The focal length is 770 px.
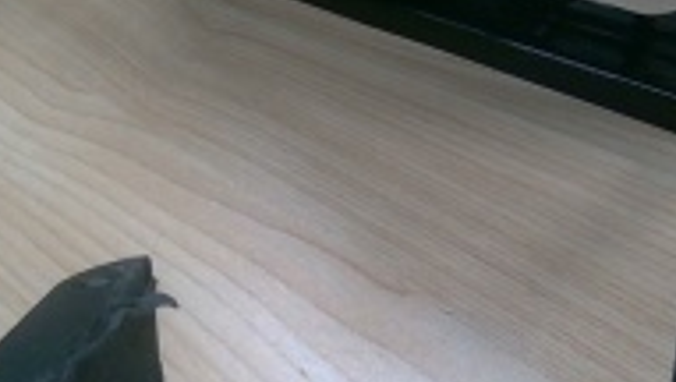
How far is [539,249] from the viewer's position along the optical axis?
20.4cm

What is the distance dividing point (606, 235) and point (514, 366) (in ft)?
0.148

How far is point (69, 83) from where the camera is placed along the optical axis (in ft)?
0.991

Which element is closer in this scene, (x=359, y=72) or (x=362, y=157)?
(x=362, y=157)

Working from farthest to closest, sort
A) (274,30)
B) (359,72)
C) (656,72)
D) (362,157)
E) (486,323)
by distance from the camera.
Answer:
(274,30), (359,72), (362,157), (656,72), (486,323)

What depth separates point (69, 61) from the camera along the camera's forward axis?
0.311 metres

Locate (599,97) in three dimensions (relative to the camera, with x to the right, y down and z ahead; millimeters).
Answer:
(78, -27, 229)

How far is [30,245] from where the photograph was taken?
25.1 cm

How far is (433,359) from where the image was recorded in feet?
0.627

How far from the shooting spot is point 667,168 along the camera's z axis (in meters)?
0.211

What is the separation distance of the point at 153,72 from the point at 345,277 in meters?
0.126

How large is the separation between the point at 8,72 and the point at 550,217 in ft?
0.737

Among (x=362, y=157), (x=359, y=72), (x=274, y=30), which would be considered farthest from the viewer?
(x=274, y=30)

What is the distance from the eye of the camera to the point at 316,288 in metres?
0.214

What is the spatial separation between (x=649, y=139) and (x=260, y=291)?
0.119 m

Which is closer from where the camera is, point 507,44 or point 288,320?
point 288,320

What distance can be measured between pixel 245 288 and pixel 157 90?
0.100m

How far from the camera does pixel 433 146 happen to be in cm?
23.7

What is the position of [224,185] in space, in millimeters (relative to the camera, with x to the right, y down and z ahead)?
(-36, -1, 248)

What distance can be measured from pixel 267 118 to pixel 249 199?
0.114 ft

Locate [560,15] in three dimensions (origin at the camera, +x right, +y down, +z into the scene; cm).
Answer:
(6.9, -5.4, 24.3)

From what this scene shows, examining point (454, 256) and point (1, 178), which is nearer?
point (454, 256)

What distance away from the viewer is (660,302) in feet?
0.610
